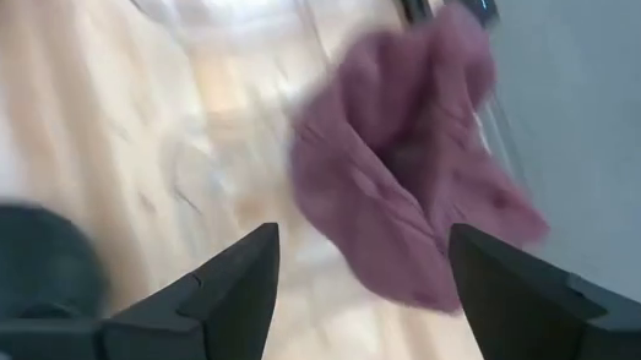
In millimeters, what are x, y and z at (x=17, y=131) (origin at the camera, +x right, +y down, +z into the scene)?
(-279, -45, 367)

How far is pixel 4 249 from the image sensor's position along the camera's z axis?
316 mm

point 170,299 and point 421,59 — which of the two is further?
point 421,59

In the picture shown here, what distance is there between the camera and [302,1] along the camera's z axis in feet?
1.30

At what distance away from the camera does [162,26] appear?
1.257 ft

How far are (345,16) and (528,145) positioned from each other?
48.83 inches

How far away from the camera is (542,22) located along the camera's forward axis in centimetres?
142.0

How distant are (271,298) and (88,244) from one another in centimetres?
32.3

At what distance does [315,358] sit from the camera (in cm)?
39.2

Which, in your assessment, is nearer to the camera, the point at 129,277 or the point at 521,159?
the point at 129,277

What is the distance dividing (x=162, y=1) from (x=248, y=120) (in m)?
0.14

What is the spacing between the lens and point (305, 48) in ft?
1.30

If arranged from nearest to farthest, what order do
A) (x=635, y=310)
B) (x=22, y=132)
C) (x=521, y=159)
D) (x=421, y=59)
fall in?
(x=635, y=310) → (x=421, y=59) → (x=22, y=132) → (x=521, y=159)

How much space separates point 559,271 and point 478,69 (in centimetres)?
16.1

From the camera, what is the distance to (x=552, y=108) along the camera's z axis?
55.82 inches

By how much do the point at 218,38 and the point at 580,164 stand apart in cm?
147.7

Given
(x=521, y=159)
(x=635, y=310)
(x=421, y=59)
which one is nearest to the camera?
(x=635, y=310)

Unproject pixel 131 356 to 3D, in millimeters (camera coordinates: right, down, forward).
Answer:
(-19, 18, 40)

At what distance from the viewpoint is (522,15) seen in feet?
4.64

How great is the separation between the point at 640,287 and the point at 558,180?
19.84 inches

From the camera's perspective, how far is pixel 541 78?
4.646 ft

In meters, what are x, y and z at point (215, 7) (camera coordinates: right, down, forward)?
(-0.104, -0.170, 0.389)

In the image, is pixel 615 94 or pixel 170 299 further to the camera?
pixel 615 94
